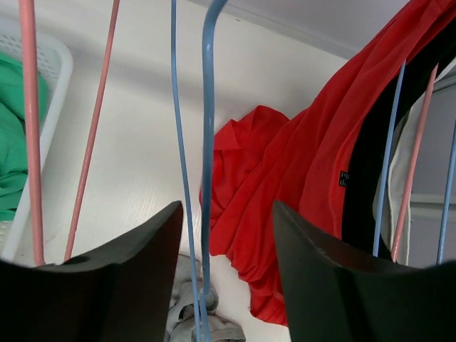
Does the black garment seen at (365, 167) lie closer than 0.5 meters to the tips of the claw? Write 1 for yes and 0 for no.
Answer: 1
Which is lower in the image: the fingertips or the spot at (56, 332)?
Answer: the spot at (56, 332)
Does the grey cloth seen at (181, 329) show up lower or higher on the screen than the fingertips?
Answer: lower
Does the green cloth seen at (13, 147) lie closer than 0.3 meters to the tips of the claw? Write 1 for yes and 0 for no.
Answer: 0
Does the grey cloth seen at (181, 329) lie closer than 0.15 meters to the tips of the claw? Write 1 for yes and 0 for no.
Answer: 0
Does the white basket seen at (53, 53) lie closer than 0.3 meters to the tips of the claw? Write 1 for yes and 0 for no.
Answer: 0
